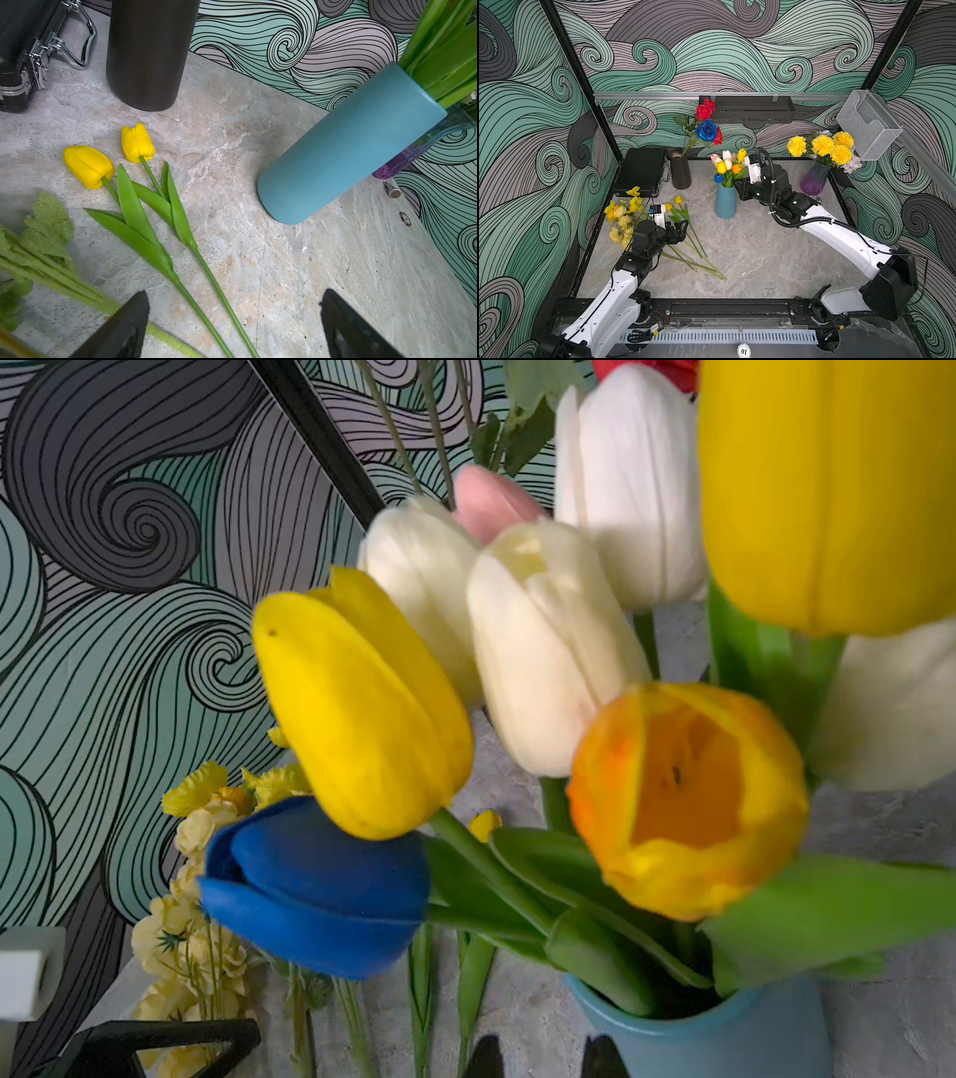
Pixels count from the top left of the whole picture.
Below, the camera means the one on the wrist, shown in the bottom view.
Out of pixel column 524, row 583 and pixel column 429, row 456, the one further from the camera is pixel column 429, row 456.
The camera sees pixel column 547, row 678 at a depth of 89mm.
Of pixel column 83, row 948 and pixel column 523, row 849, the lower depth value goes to pixel column 523, row 849.
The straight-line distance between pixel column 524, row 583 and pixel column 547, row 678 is 14mm.
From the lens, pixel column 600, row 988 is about 145mm away.
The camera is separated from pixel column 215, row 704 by 652mm.
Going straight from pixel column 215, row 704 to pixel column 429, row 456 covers 353mm.
